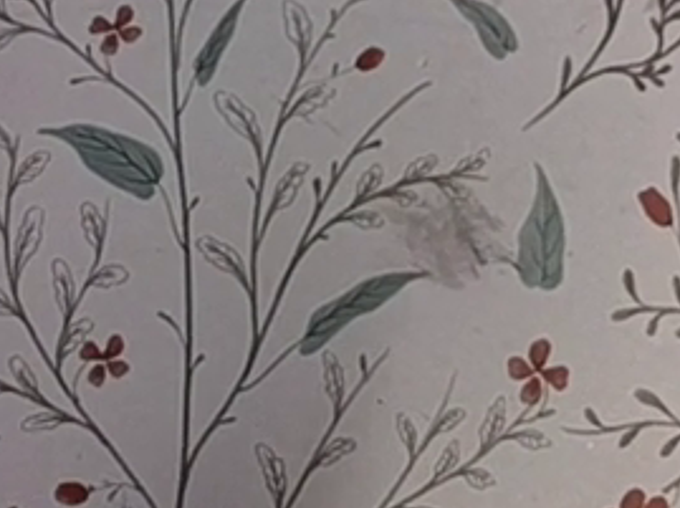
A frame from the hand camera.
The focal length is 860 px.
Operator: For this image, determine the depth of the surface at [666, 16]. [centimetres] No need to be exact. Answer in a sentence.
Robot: Relative to the camera, the surface at [666, 16] sits at a depth of 23 cm.
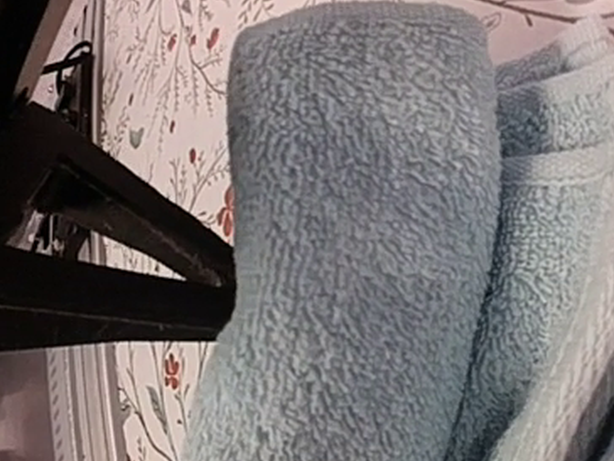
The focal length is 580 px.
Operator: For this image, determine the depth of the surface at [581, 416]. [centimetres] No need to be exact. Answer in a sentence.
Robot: Relative to the camera, the surface at [581, 416] sits at a depth of 7 cm.
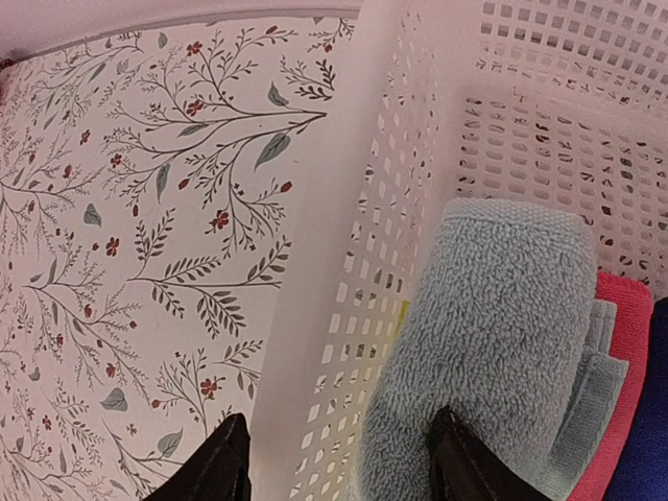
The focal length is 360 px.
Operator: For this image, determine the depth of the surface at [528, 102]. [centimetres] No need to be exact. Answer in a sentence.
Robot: Relative to the camera, the surface at [528, 102] sits at a depth of 20 cm.
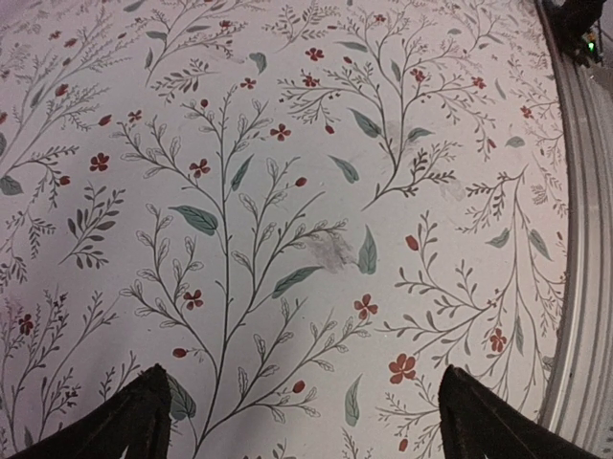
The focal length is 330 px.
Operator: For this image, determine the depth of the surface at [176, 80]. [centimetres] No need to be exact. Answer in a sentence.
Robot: Relative to the camera, the surface at [176, 80] sits at a depth of 23 cm.
